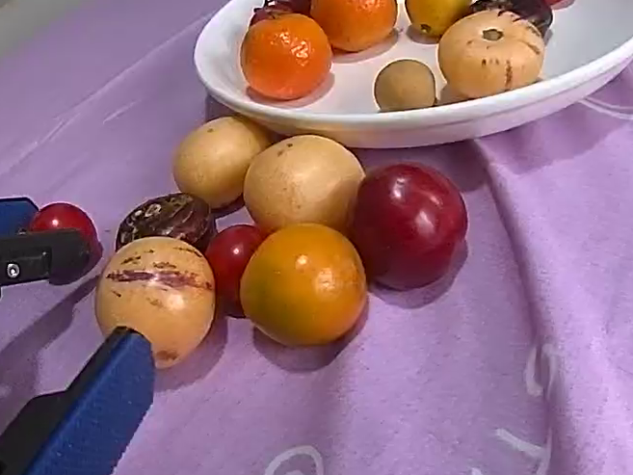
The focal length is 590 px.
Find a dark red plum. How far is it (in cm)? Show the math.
Location: (409, 224)
Edges: (394, 290), (422, 165)
Size in pixels = sqrt((422 - 394)^2 + (290 - 165)^2) = 128 px
Actual size: about 4.2 cm
Depth = focal length * actual size / size in pixels = 590 * 4.2 / 128 = 19.4 cm
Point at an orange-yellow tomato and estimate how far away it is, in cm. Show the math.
Location: (303, 283)
Edges: (254, 251), (359, 321)
Size in pixels = sqrt((359 - 254)^2 + (321 - 251)^2) = 126 px
Actual size: about 3.9 cm
Depth = focal length * actual size / size in pixels = 590 * 3.9 / 126 = 18.3 cm
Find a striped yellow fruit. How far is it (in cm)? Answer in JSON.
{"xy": [156, 291], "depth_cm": 16.6}
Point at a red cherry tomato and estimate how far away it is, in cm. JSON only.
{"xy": [65, 221], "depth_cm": 22.3}
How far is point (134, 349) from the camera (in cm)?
10.0
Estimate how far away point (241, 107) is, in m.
0.248
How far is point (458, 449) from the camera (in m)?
0.151
